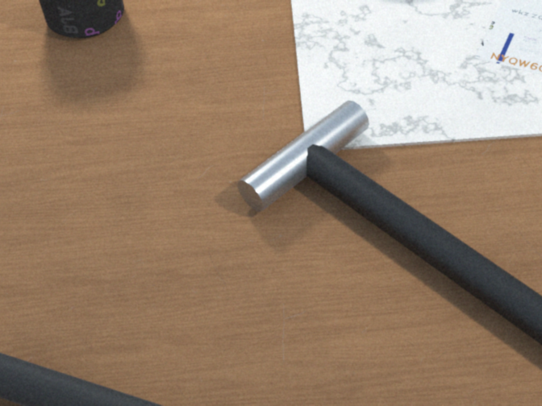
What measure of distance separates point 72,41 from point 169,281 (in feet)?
0.913

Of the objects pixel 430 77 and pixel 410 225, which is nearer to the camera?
pixel 410 225

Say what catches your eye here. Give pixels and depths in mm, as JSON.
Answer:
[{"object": "hammer", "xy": [440, 250], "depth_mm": 524}]

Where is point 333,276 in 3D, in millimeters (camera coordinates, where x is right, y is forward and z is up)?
(42, 548, -49)

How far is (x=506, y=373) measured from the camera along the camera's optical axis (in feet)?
1.626

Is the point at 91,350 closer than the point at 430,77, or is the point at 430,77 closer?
the point at 91,350

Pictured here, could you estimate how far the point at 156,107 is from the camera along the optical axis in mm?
662

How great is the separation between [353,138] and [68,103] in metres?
0.237

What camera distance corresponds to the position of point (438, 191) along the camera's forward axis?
0.590 m

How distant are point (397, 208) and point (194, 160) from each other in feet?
0.542

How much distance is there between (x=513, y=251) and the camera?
55.2 centimetres

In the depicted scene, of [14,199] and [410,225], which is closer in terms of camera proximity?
[410,225]

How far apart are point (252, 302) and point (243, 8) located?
0.313 meters

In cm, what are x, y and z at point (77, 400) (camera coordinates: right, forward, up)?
(-11.1, 47.3, -11.4)

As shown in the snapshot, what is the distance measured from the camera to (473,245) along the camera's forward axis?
0.558m

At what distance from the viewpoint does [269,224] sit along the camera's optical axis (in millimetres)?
579

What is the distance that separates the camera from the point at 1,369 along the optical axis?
19.22 inches

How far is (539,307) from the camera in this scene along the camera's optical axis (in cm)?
49.1
